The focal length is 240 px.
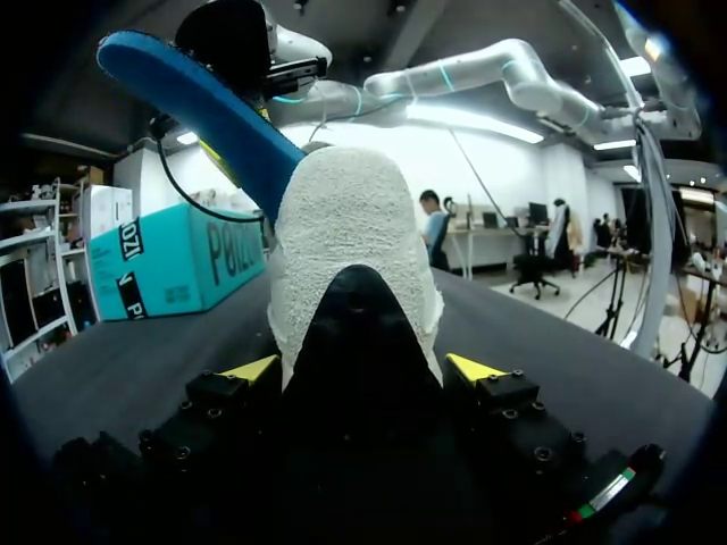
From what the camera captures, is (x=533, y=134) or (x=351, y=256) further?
(x=533, y=134)

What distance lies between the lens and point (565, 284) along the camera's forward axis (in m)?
2.509

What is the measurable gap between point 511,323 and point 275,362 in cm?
19.5

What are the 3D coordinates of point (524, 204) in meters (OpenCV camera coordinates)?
(2.910, -1.343, 3.511)

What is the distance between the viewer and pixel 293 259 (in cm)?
9.6

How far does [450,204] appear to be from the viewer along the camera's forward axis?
2.169 metres

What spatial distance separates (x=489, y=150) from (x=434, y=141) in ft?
3.512

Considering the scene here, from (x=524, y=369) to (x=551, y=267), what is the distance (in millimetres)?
3177

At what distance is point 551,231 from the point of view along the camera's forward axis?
2.259 meters

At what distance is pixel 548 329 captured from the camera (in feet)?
0.520

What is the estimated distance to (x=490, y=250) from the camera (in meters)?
3.533

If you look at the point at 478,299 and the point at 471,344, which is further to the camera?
the point at 478,299

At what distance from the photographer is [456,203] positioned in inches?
126.85

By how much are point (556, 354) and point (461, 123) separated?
158.08 inches

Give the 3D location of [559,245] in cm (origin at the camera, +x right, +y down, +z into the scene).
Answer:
(245.6, -41.4, 226.0)

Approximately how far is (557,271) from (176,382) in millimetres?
4451

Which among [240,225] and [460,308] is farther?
[240,225]

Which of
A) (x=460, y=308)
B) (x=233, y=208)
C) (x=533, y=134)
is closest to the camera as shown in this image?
(x=460, y=308)

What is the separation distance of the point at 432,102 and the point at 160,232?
3.519 metres

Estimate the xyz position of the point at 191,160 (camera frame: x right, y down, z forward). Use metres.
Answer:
(-2.645, -1.809, 2.631)

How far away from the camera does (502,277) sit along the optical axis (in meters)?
3.243

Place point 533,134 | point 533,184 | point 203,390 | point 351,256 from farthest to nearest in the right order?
point 533,184 → point 533,134 → point 351,256 → point 203,390

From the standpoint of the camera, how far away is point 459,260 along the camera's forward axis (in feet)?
11.109
